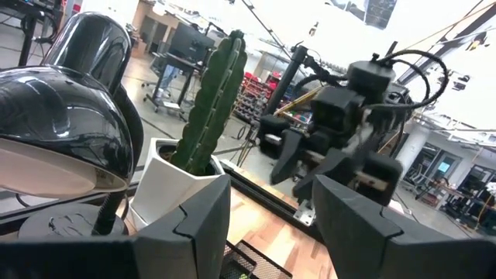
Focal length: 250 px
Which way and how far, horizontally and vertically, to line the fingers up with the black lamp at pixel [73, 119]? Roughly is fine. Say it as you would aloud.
left by five inches, then up by zero inches
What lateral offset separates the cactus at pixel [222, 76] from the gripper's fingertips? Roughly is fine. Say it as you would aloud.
left by two inches
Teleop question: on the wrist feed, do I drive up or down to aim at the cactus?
up
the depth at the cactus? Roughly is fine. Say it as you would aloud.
fifteen inches
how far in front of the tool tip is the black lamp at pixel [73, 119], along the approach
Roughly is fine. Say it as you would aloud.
three inches
